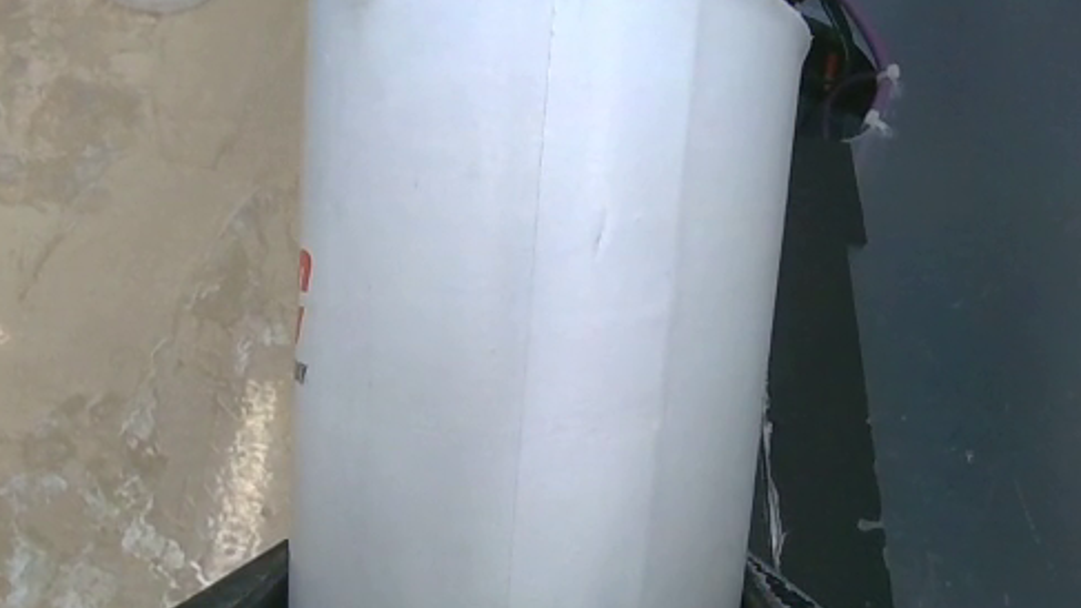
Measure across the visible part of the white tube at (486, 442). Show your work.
True span ≈ 5.5 cm
Opposite edges: (297, 436), (756, 452)
Span in pixels = √((756 - 297)² + (452 - 436)²) = 459 px
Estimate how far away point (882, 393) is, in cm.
38.9
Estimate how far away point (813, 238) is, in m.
0.42
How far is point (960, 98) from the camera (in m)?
0.48
